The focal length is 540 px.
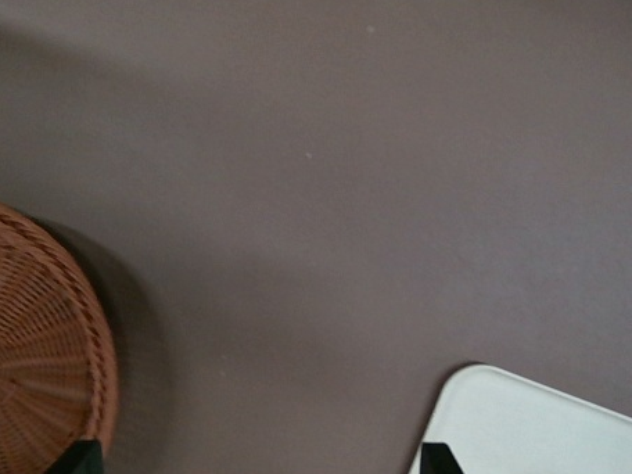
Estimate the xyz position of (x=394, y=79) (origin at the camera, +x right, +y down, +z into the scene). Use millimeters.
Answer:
(63, -127, 447)

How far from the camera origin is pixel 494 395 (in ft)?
1.411

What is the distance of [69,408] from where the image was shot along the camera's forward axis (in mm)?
441

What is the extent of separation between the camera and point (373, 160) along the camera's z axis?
44.7 cm

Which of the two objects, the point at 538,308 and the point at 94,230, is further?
the point at 94,230

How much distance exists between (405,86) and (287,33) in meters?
0.106

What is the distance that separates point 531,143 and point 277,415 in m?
0.304

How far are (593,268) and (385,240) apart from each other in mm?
167

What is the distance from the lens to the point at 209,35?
0.460m

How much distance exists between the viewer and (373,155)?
1.465 ft

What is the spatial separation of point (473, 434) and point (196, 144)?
1.090 feet

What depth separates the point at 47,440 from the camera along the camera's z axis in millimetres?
443

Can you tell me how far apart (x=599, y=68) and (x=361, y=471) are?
0.378 meters

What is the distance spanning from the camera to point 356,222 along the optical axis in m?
0.446

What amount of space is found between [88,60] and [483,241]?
366 millimetres

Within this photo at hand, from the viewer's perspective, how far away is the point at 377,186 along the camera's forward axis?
44.6 centimetres

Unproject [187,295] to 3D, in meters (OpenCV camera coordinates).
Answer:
(-0.109, 0.050, 0.454)

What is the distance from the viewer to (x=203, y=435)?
1.474ft

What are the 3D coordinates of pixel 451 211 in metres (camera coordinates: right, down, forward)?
(0.109, -0.020, 0.441)

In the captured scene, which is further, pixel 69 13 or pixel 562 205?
pixel 69 13
